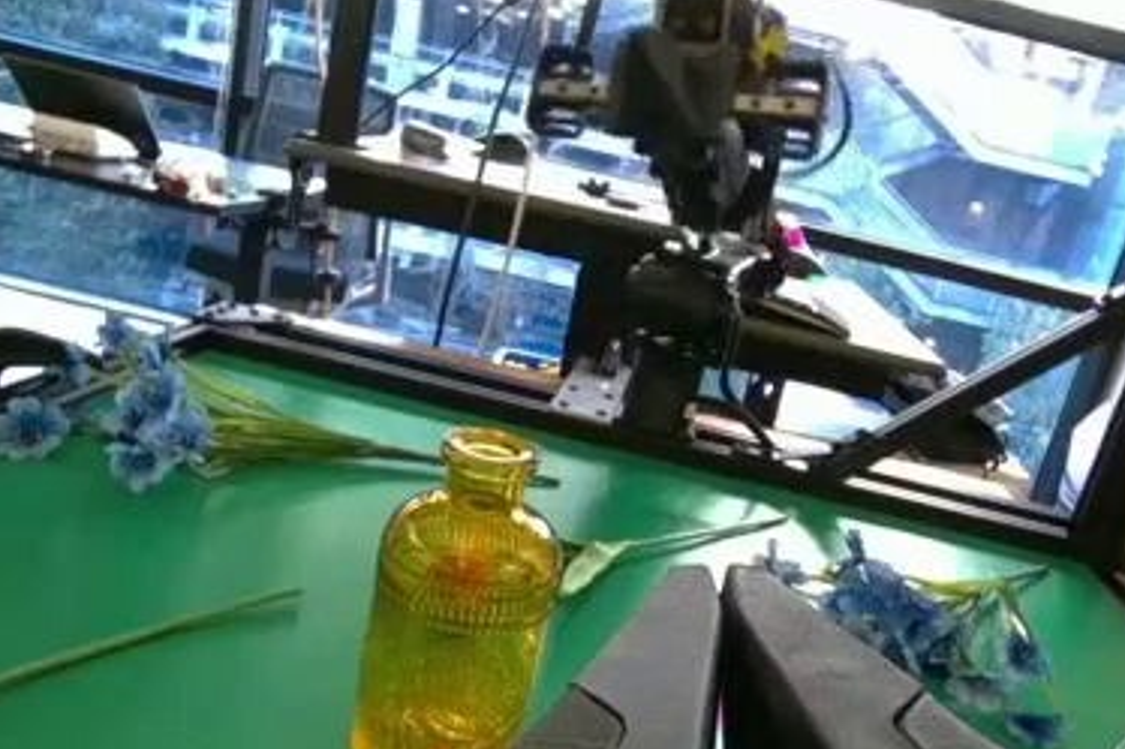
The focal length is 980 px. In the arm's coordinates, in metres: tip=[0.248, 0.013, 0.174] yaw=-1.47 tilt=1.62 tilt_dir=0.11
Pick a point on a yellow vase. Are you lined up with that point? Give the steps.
Yellow vase: pixel (455, 612)
Where the gripper would land, going straight down: below the picture
Gap right in the picture ≈ -0.045 m
Gap up in the picture ≈ 0.203 m
Picture right, in the arm's axes = (cos(yaw), sin(yaw)) = (cos(-1.47), sin(-1.47)) = (0.101, -0.995)
Picture up, in the arm's axes = (-sin(yaw), cos(yaw)) = (0.995, 0.101)
Move = gap right × picture right + gap up × picture up = -0.045 × (0.101, -0.995) + 0.203 × (0.995, 0.101) = (0.197, 0.065) m
Goal = tip + move = (0.248, 0.013) + (0.197, 0.065) = (0.445, 0.078) m
Distance to move = √(0.197² + 0.065²) = 0.207 m
Lined up (within 0.02 m)? 0.207 ≥ 0.02, so no
